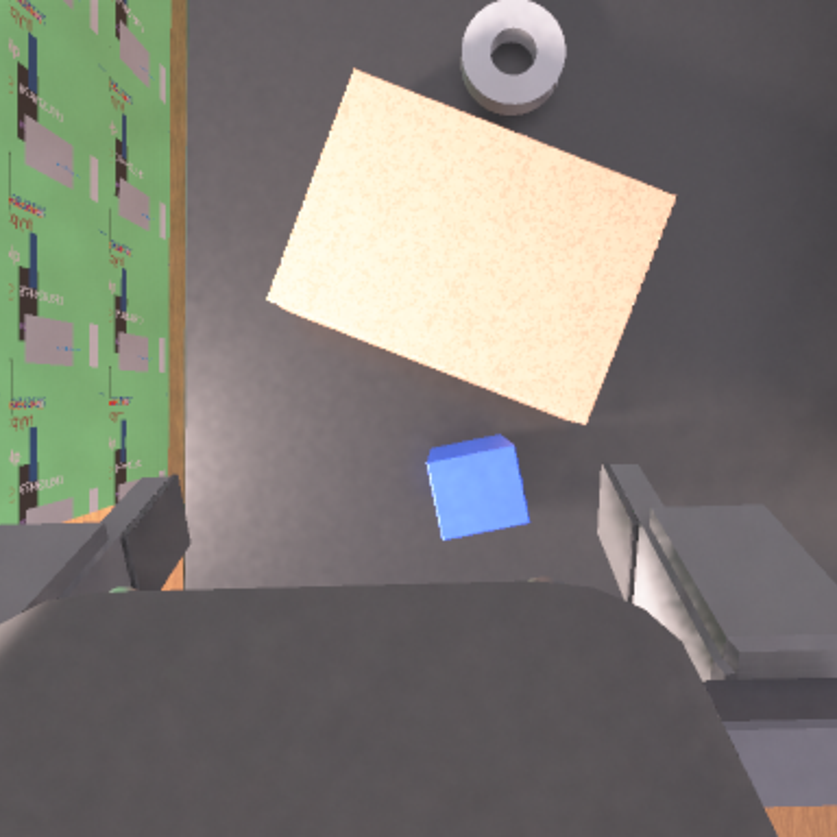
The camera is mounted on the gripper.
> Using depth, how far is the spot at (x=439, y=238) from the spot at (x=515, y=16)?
17.7 centimetres
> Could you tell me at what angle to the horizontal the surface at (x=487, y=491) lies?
0 degrees
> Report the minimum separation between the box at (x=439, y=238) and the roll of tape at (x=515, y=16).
3.4 centimetres
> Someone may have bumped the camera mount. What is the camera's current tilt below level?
87 degrees
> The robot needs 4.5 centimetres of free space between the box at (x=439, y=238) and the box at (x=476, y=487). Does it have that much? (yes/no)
no
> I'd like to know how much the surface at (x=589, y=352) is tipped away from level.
0 degrees
